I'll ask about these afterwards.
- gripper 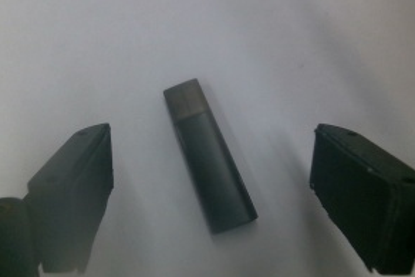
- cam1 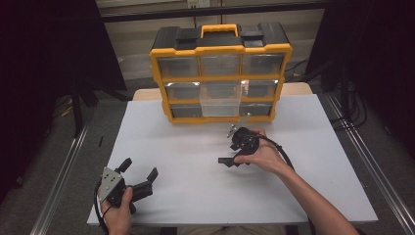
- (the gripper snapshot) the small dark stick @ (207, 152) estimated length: 2.4 in
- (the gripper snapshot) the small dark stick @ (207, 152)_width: 0.7 in
